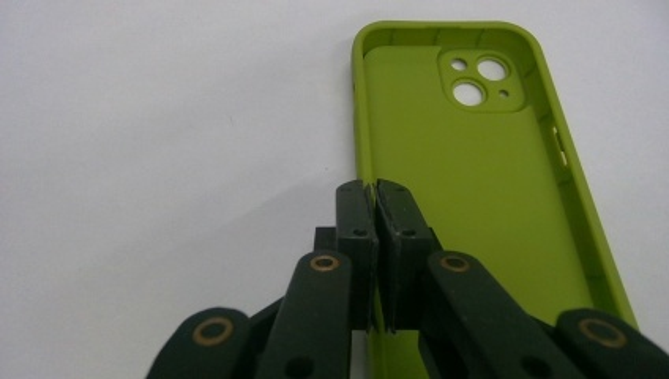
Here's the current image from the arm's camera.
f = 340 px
**Question:** Which is closest to the camera between the green phone case near 474,196 and the surface at 384,332? Answer in JSON.
**Answer:** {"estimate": "surface at 384,332"}

**Question:** Q: distance between the surface at 21,75 and the green phone case near 474,196? I need it in mm. A rough figure will do. Answer in JSON.
**Answer:** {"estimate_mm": 188}

**Question:** Find the distance between the surface at 437,165 and the camera. I need it in mm. A rough figure will do. Answer in JSON.
**Answer:** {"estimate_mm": 121}

**Question:** Along the viewing direction, how far away is the surface at 478,92? I need it in mm. A rough figure will do. Answer in JSON.
**Answer:** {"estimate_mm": 142}

